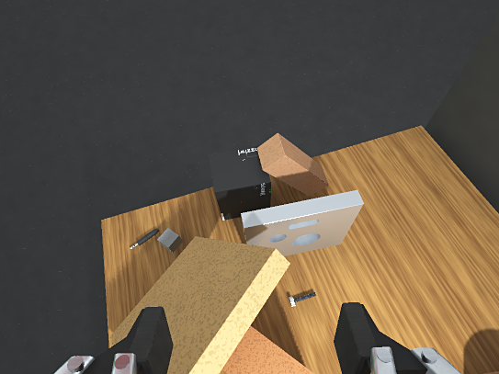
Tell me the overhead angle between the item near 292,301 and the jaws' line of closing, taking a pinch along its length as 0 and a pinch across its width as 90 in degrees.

15 degrees

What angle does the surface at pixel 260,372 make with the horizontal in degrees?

0 degrees

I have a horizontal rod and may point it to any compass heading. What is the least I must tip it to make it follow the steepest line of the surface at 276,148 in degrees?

38 degrees

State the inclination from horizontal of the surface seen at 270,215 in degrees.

0 degrees

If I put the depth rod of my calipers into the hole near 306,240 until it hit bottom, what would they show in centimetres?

1.4 cm

